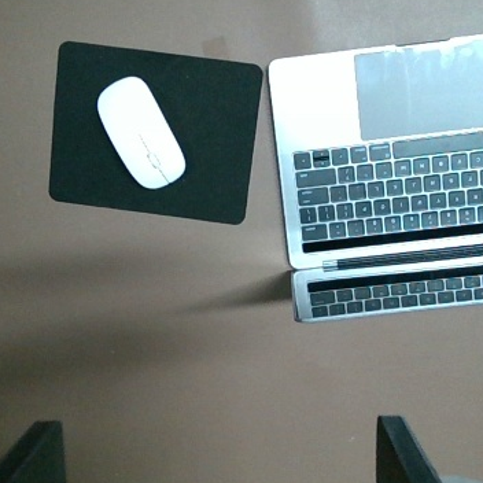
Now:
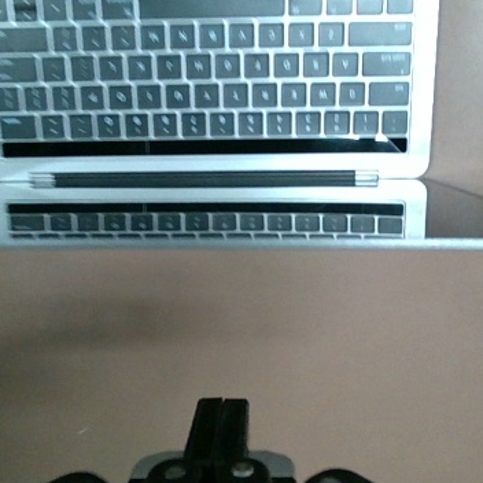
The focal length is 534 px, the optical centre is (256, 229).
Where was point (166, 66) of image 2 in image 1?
[411, 185]
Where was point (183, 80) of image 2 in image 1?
[422, 192]
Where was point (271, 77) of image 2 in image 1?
[478, 185]
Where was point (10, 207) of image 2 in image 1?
[310, 286]
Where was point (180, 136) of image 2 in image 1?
[421, 228]
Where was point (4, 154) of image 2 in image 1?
[305, 250]
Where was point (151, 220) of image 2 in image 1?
[405, 287]
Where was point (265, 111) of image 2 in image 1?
[476, 207]
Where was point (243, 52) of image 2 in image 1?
[460, 172]
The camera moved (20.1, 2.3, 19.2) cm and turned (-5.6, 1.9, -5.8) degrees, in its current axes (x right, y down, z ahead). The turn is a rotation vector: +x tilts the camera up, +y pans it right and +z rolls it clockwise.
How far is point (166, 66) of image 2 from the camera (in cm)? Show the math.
Same point in image 1: (411, 185)
Lens distortion: small
Without the rotation = (411, 185) rotated by (5.6, -1.9, 5.8) degrees = (400, 148)
Disparity in x = 400 - 166 = 234 px
Pixels from centre = 400 - 256 = 144 px
Depth = (focal length × move right - pixels from centre × move ahead) / disparity = (534 × 20.1 - 144 × 19.2) / 234 = (10733.4 - 2764.8) / 234 = 7968.6 / 234 = 34.1 cm
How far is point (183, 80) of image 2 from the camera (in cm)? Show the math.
Same point in image 1: (422, 192)
Lens distortion: small
Without the rotation = (422, 192) rotated by (5.6, -1.9, 5.8) degrees = (410, 156)
Disparity in x = 410 - 183 = 227 px
Pixels from centre = 410 - 256 = 154 px
Depth = (focal length × move right - pixels from centre × move ahead) / disparity = (534 × 20.1 - 154 × 19.2) / 227 = (10733.4 - 2956.8) / 227 = 7776.6 / 227 = 34.3 cm
